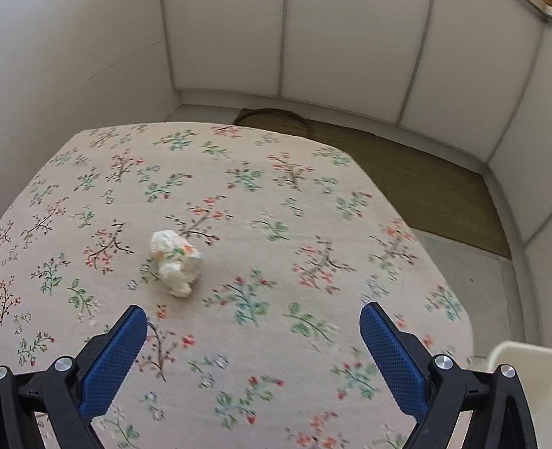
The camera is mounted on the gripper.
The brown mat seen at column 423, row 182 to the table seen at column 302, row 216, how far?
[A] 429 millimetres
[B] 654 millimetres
B
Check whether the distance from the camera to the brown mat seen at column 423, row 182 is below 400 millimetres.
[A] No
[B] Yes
A
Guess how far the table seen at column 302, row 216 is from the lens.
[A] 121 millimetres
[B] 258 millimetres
B
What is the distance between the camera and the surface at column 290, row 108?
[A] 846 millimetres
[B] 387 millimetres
A
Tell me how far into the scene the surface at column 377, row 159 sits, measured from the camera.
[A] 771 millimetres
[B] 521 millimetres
A
